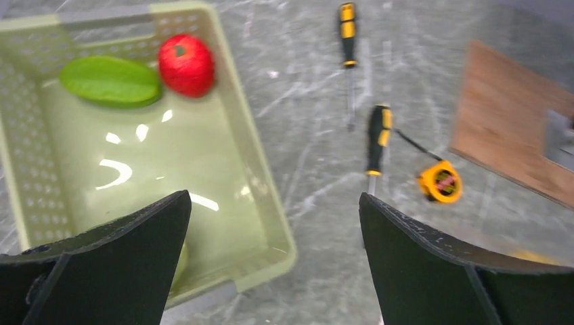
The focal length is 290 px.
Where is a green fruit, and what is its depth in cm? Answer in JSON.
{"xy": [109, 81], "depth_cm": 30.6}
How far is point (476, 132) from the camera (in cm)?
46.5
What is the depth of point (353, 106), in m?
0.429
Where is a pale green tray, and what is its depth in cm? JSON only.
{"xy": [271, 224], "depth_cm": 32.5}
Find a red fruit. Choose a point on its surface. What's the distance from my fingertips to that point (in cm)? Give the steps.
Where the fingertips would meet: pixel (274, 198), depth ≈ 14.9 cm
Red fruit: pixel (185, 64), depth ≈ 31.1 cm
Ahead = object depth - fingertip depth = 31.1 - 14.9 = 16.2 cm
Right of the fingertips ≈ -10.1 cm
Down from the fingertips ≈ -12.4 cm
Total distance = sqrt(ahead^2 + right^2 + down^2) = sqrt(16.2^2 + (-10.1)^2 + (-12.4)^2) = 22.8 cm
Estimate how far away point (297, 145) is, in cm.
39.3
